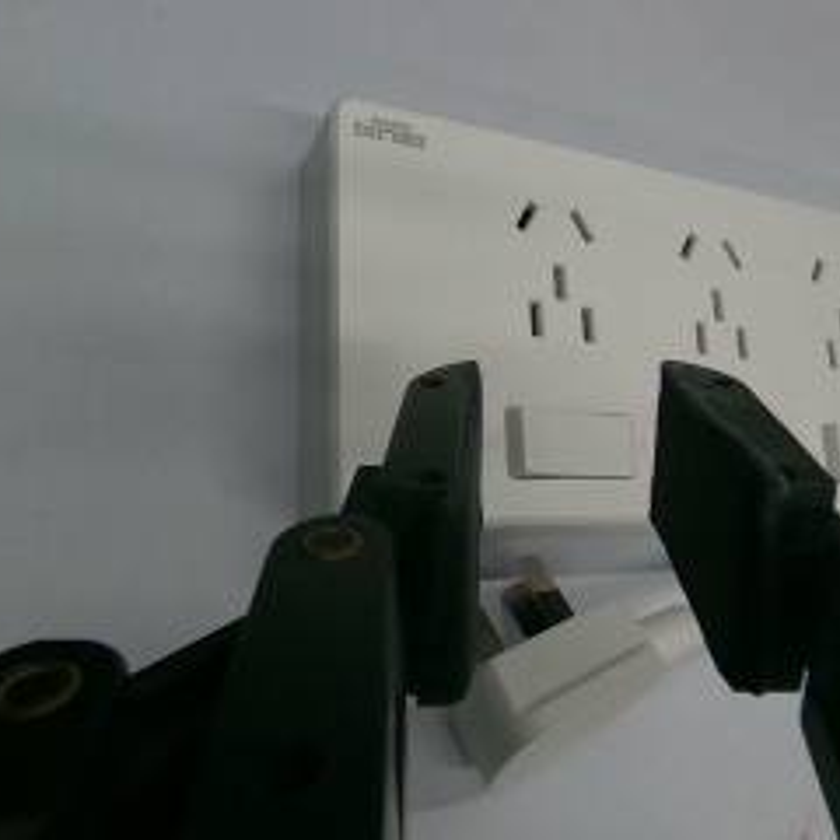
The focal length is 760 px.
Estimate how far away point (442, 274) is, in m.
0.15
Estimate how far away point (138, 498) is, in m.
0.14
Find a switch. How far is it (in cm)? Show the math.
Position in the image: (565, 446)
Opposite edges: (568, 411), (568, 477)
Apparent span = 477 - 411 = 66 px
True span ≈ 1.4 cm
Distance = focal length × true span / apparent span = 760 × 1.4 / 66 = 16.1 cm
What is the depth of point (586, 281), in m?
0.17
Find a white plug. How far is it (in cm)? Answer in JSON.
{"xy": [561, 680], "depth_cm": 13.7}
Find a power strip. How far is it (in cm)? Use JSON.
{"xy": [547, 260], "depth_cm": 16.7}
